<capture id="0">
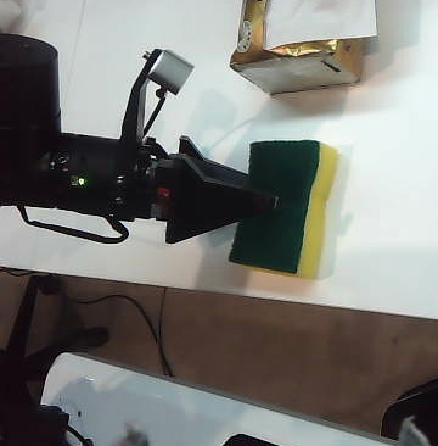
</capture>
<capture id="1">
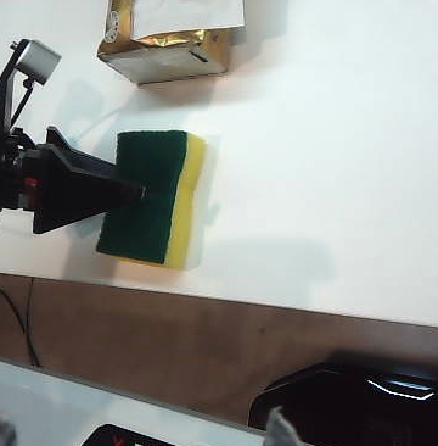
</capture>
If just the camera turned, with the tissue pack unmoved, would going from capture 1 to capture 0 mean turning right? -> no
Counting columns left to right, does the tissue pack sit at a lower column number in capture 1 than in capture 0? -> yes
